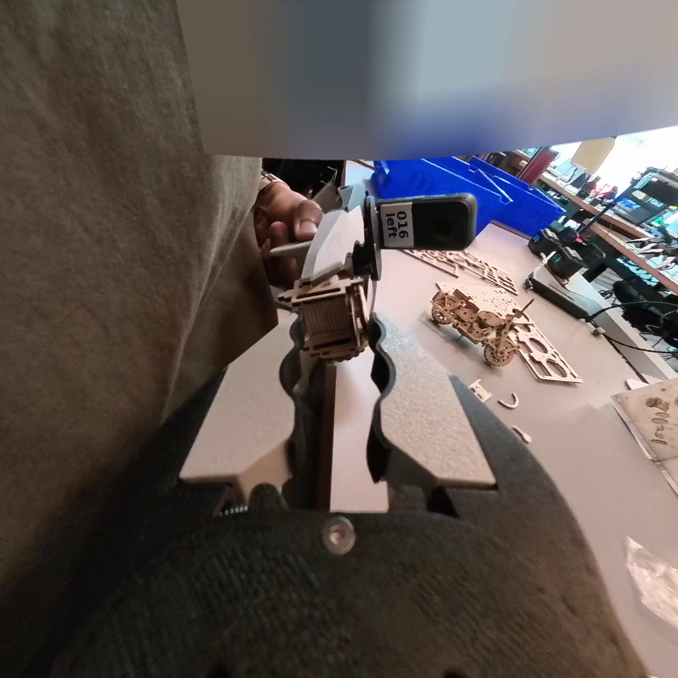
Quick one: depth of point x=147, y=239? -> Around 9.7 cm.
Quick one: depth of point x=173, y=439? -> Around 7.1 cm.
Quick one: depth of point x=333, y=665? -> Around 3.7 cm.
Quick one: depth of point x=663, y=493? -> Around 32.7 cm.
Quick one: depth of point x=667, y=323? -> Around 147.2 cm.
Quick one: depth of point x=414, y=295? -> Around 41.7 cm.
